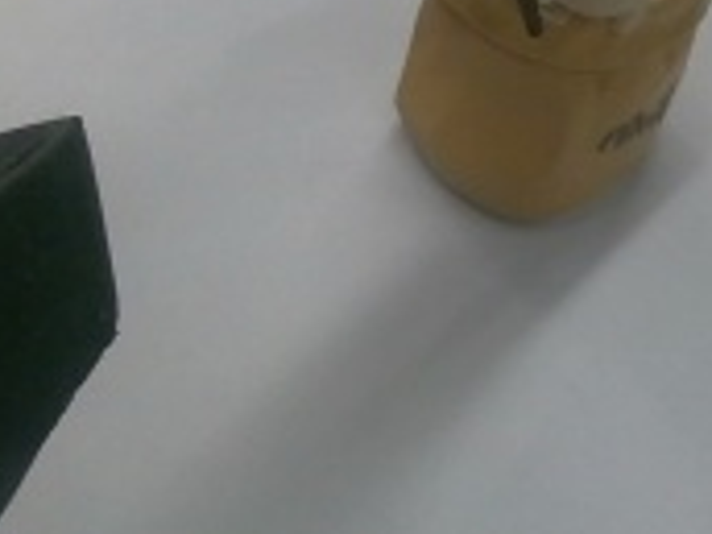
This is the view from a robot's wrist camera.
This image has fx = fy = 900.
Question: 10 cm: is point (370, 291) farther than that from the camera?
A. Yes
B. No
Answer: A. Yes

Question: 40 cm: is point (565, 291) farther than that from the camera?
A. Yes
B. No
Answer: B. No

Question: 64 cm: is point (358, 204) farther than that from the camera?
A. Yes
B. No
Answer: B. No

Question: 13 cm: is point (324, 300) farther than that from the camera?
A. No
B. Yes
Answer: B. Yes

